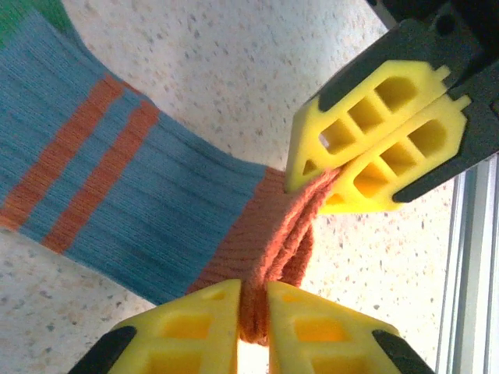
Is the sock at (107, 183) left or right of the gripper, and by how much? Tell me briefly. -> That's 0.065 meters to the left.
Please estimate how far the sock at (107, 183) lies ahead of the gripper tips along its pointing axis. Tell me briefly. -> 0.052 meters in the pointing direction.
